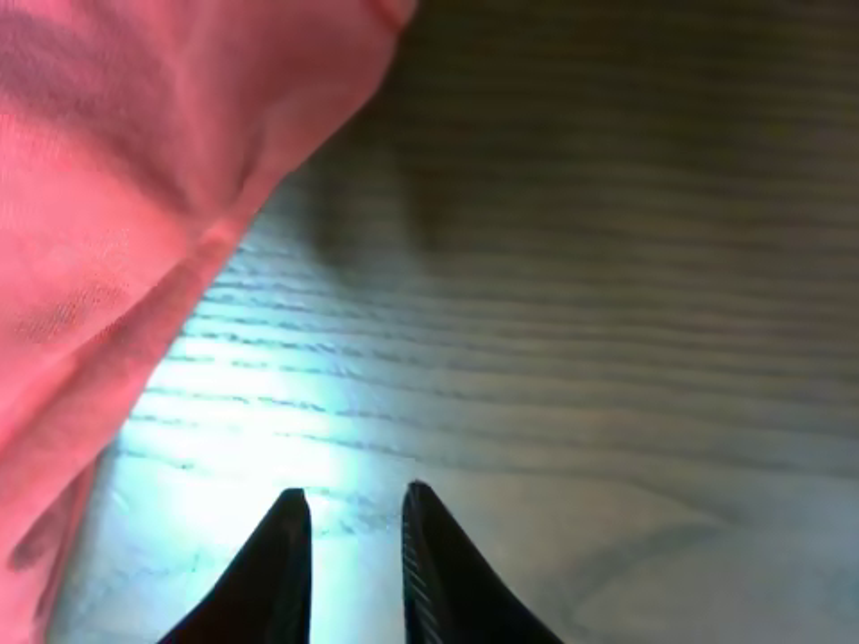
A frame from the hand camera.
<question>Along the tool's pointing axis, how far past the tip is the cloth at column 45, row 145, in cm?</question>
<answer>4.0</answer>
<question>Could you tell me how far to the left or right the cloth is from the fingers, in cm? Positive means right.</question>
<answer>-5.8</answer>
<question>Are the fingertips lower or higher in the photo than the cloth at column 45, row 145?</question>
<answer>lower</answer>
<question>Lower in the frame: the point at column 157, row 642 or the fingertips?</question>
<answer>the point at column 157, row 642</answer>
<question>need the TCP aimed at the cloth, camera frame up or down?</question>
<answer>up</answer>
